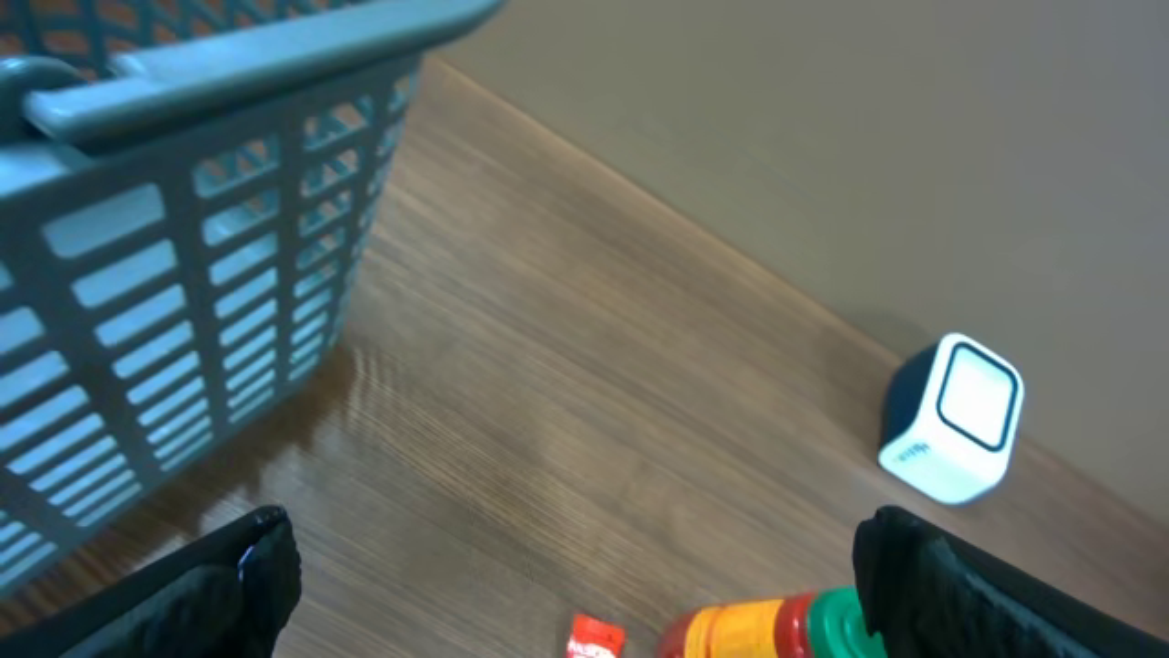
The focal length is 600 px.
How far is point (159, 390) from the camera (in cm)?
22.1
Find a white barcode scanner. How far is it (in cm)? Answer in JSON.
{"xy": [956, 386], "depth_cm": 51.4}
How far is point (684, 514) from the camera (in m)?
0.436
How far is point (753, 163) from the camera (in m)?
0.568
